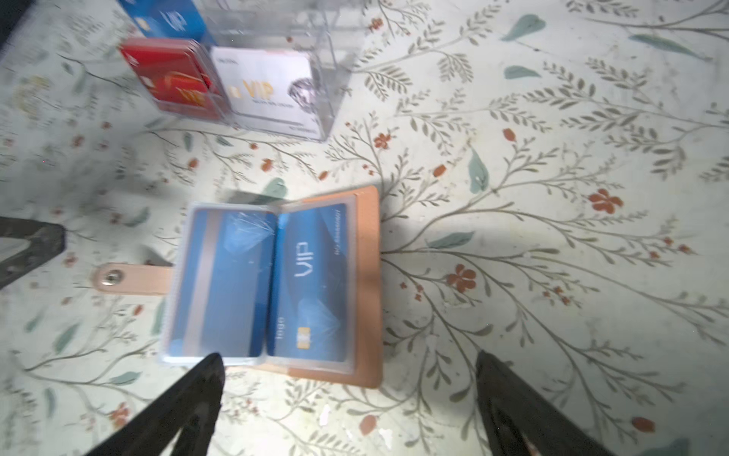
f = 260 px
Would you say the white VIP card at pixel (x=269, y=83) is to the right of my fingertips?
No.
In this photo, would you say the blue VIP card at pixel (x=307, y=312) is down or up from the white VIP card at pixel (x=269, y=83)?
Down.
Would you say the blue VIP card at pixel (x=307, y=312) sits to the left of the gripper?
Yes.
